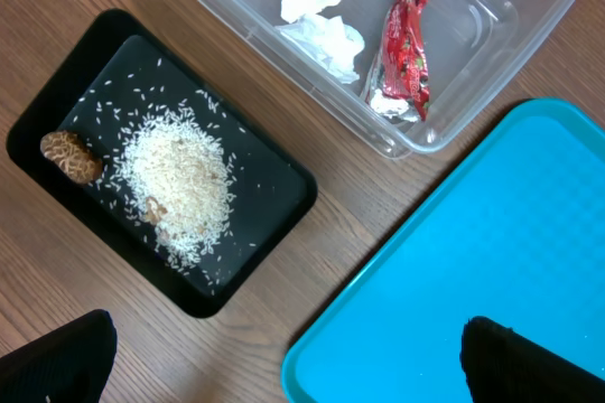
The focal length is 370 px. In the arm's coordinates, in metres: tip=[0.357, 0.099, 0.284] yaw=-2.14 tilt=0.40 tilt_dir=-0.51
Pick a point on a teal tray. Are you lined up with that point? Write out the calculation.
Teal tray: pixel (517, 251)
Where the gripper would land: (296, 218)
Offset right in the picture ≈ 0.230 m
Offset up in the picture ≈ -0.032 m
Picture right, in the arm's axes = (cos(yaw), sin(yaw)) = (cos(-2.14), sin(-2.14)) = (-0.539, -0.842)
Picture up, in the arm's axes = (-sin(yaw), cos(yaw)) = (0.842, -0.539)
Move = offset right × picture right + offset up × picture up = 0.230 × (-0.539, -0.842) + (-0.032) × (0.842, -0.539) = (-0.151, -0.176) m
New position = tip + move = (0.357, 0.099) + (-0.151, -0.176) = (0.206, -0.077) m
Length of the move = √((-0.151)² + (-0.176)²) = 0.232 m
Lined up (within 0.02 m)? 0.232 ≥ 0.02, so no
